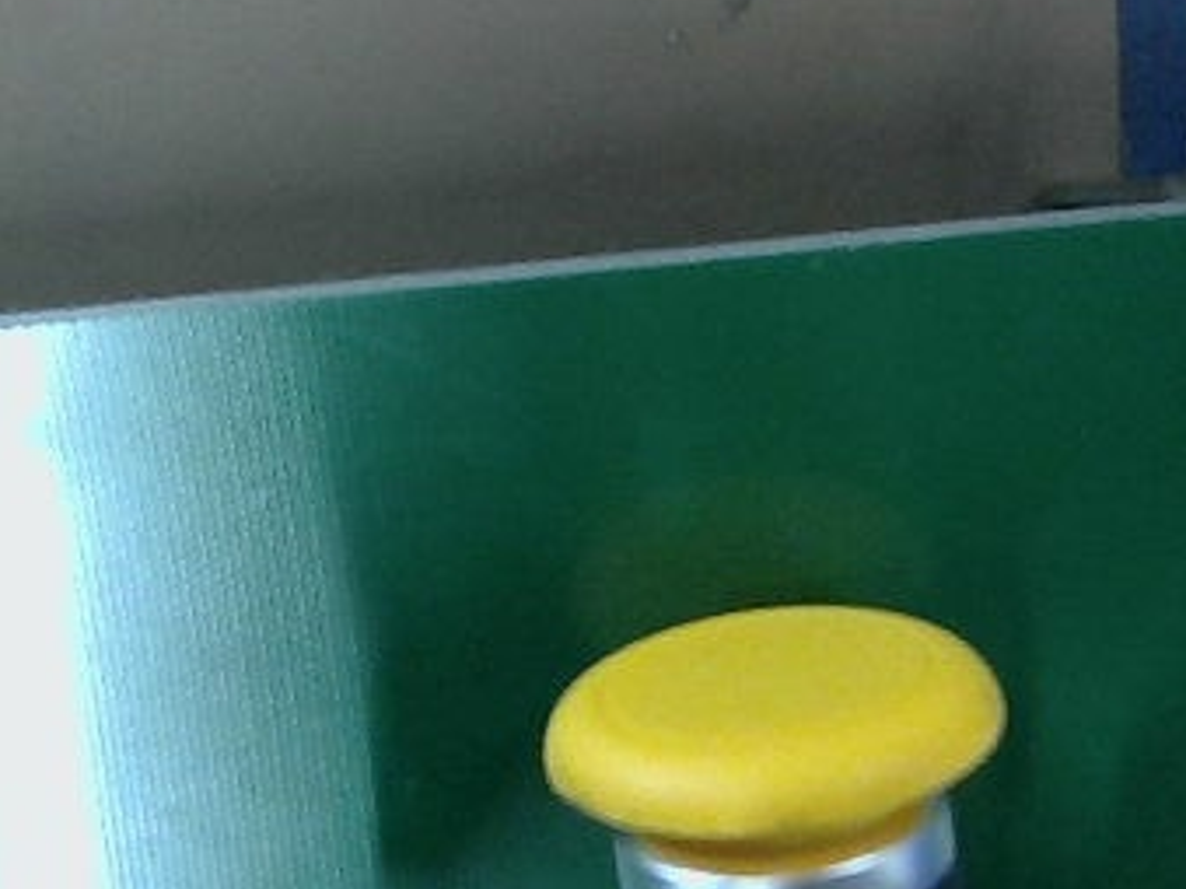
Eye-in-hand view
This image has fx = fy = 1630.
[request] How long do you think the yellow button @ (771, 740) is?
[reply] Based on the photo, the length of the yellow button @ (771, 740) is estimated at 4.0 centimeters.
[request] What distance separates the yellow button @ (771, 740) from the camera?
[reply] By my estimate, the yellow button @ (771, 740) is 13.8 centimeters from the camera.
